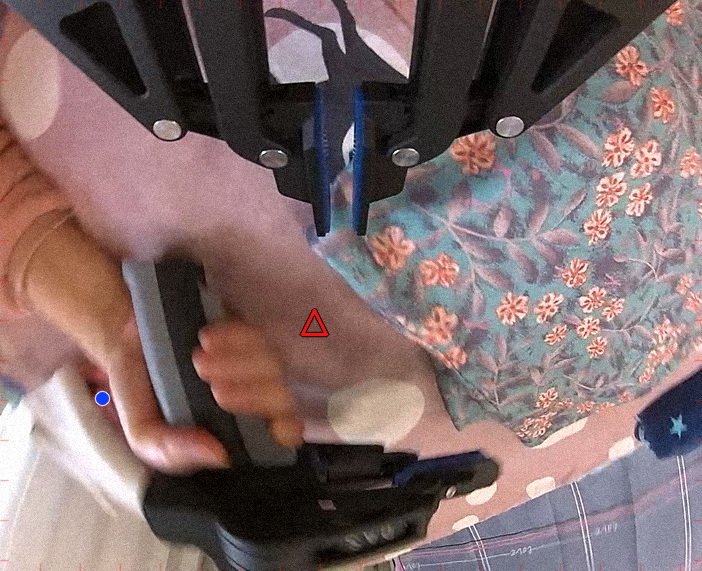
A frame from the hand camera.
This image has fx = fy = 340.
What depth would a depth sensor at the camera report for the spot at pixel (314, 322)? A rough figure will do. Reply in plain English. It's roughly 19cm from the lens.
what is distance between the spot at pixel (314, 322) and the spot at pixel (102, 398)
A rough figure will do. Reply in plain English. About 19cm apart.
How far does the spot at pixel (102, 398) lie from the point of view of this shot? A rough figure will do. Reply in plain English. It's roughly 21cm from the lens.
